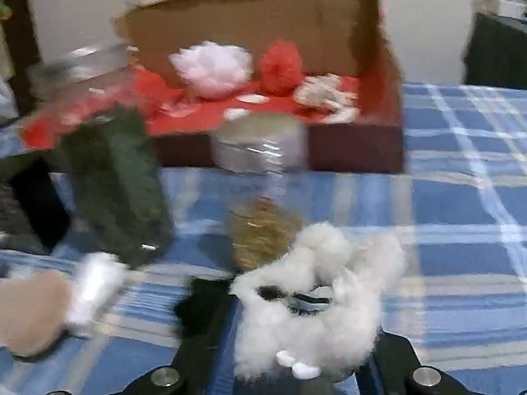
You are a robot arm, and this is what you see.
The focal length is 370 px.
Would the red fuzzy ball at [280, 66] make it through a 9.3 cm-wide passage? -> yes
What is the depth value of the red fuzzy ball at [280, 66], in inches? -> 16.1
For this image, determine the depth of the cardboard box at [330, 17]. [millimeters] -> 432
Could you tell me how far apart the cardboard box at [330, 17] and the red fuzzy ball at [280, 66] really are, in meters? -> 0.105
